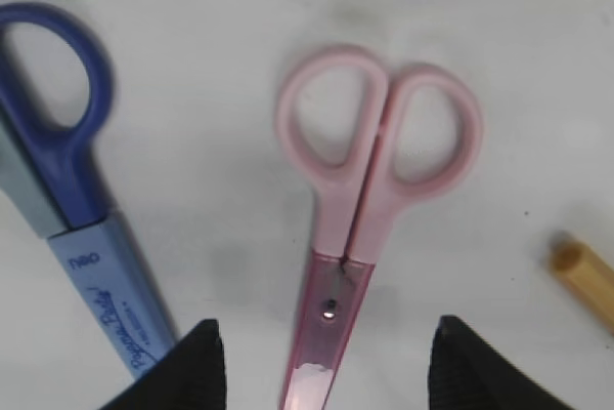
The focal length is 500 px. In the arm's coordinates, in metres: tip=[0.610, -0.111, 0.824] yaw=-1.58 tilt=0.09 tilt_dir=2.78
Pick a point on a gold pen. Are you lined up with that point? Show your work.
Gold pen: pixel (604, 297)
Where the gripper would land: (325, 276)
Offset right in the picture ≈ 0.077 m
Offset up in the picture ≈ -0.003 m
Picture right, in the arm's axes = (cos(yaw), sin(yaw)) = (cos(-1.58), sin(-1.58)) = (-0.009, -1.000)
Picture up, in the arm's axes = (-sin(yaw), cos(yaw)) = (1.000, -0.009)
Move = offset right * picture right + offset up * picture up = 0.077 * (-0.009, -1.000) + (-0.003) * (1.000, -0.009) = (-0.004, -0.077) m
Goal = tip + move = (0.610, -0.111) + (-0.004, -0.077) = (0.606, -0.188) m
Distance to move = sqrt((-0.004)^2 + (-0.077)^2) = 0.077 m
Lined up (within 0.02 m)? 0.077 >= 0.02, so no
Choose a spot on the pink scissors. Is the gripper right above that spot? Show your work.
Pink scissors: pixel (353, 205)
Where the gripper would land: (325, 276)
Offset right in the picture ≈ 0.008 m
Offset up in the picture ≈ 0.021 m
Picture right, in the arm's axes = (cos(yaw), sin(yaw)) = (cos(-1.58), sin(-1.58)) = (-0.009, -1.000)
Picture up, in the arm's axes = (-sin(yaw), cos(yaw)) = (1.000, -0.009)
Move = offset right * picture right + offset up * picture up = 0.008 * (-0.009, -1.000) + 0.021 * (1.000, -0.009) = (0.021, -0.008) m
Goal = tip + move = (0.610, -0.111) + (0.021, -0.008) = (0.631, -0.119) m
Distance to move = sqrt(0.021^2 + (-0.008)^2) = 0.022 m
Lined up (within 0.02 m)? 0.022 >= 0.02, so no
